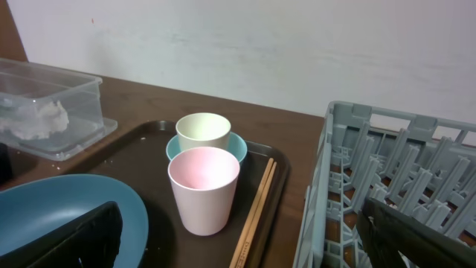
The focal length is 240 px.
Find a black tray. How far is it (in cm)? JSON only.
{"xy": [131, 160], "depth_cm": 40.1}
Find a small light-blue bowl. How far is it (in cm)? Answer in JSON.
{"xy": [236, 144], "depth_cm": 37.9}
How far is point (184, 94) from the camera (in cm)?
67.5
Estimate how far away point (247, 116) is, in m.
0.576
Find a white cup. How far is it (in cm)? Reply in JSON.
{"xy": [204, 127], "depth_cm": 35.8}
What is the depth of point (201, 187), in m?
0.302
